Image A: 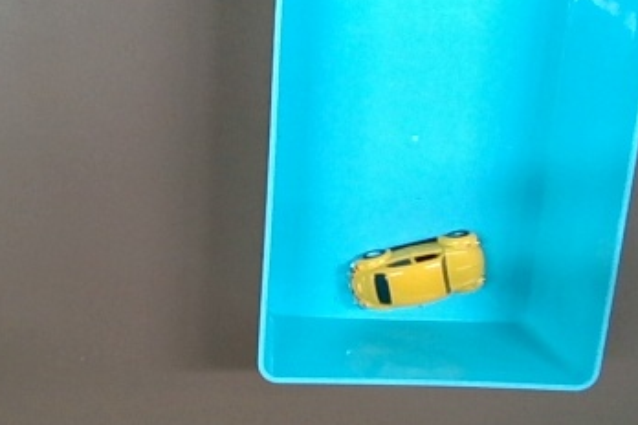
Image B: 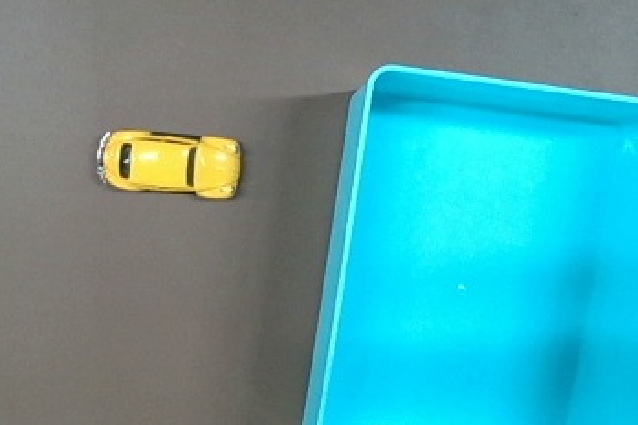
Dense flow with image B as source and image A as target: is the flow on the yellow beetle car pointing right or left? Right
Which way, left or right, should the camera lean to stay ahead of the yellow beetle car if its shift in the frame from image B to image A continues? Right
